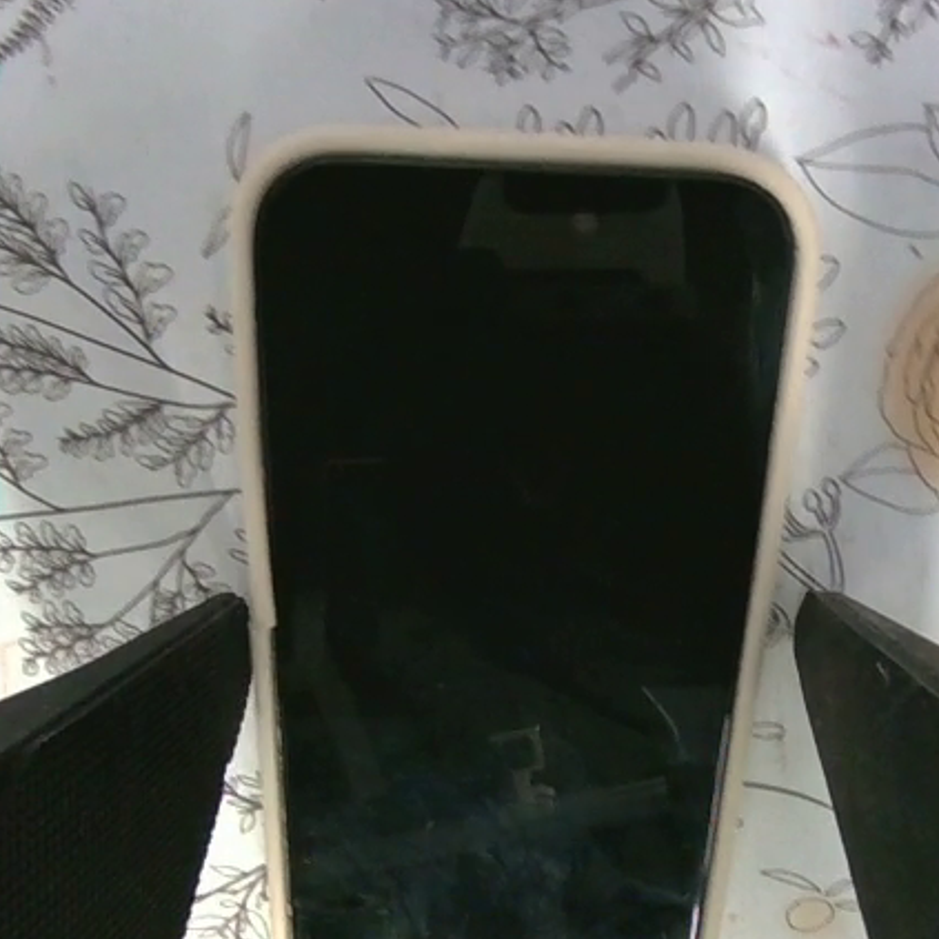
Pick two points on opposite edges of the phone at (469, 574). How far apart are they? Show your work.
Actual span ≈ 8.0 cm
Endpoints: (251, 574), (771, 574)
Span in pixels = 771 − 251 = 520 px
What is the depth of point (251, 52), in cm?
12.4
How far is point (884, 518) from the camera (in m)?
0.146
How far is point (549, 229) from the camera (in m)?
0.129
